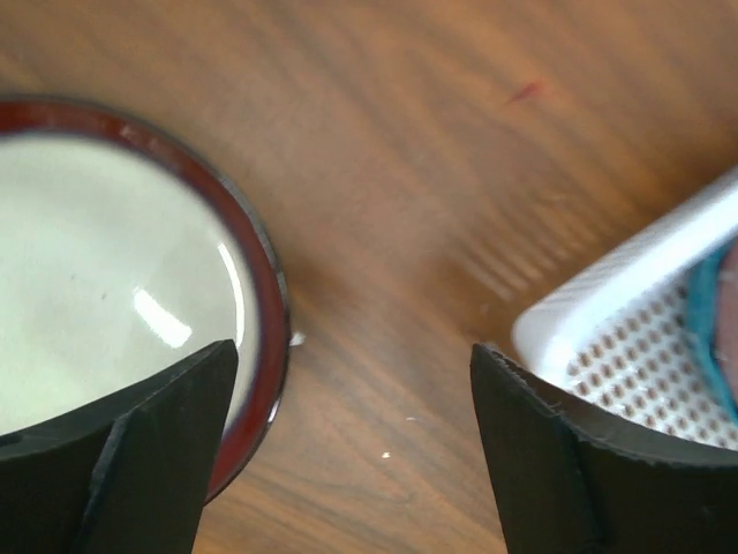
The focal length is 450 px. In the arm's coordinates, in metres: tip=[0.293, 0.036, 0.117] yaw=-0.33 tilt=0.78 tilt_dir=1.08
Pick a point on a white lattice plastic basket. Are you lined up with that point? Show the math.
White lattice plastic basket: pixel (620, 299)
Where the gripper would land if lowered straight down: (330, 311)
Error right in the image ≈ 0.095 m
Error up in the image ≈ 0.018 m
Image right, in the arm's axes = (cos(yaw), sin(yaw)) = (cos(-0.33), sin(-0.33)) = (0.946, -0.324)
Image up, in the arm's axes = (-sin(yaw), cos(yaw)) = (0.324, 0.946)
Move = error right × image right + error up × image up = 0.095 × (0.946, -0.324) + 0.018 × (0.324, 0.946) = (0.096, -0.014) m
New position = tip + move = (0.293, 0.036) + (0.096, -0.014) = (0.389, 0.022) m
Length of the move = √(0.096² + (-0.014)²) = 0.097 m
Lined up (within 0.02 m)? 0.097 ≥ 0.02, so no
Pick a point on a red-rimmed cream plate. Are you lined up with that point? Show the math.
Red-rimmed cream plate: pixel (136, 256)
Where the gripper would land if lowered straight down: (330, 311)
Error right in the image ≈ -0.094 m
Error up in the image ≈ 0.031 m
Image right, in the arm's axes = (cos(yaw), sin(yaw)) = (cos(-0.33), sin(-0.33)) = (0.946, -0.324)
Image up, in the arm's axes = (-sin(yaw), cos(yaw)) = (0.324, 0.946)
Move = error right × image right + error up × image up = -0.094 × (0.946, -0.324) + 0.031 × (0.324, 0.946) = (-0.079, 0.060) m
New position = tip + move = (0.293, 0.036) + (-0.079, 0.060) = (0.214, 0.096) m
Length of the move = √((-0.079)² + 0.060²) = 0.099 m
Lined up (within 0.02 m)? 0.099 ≥ 0.02, so no
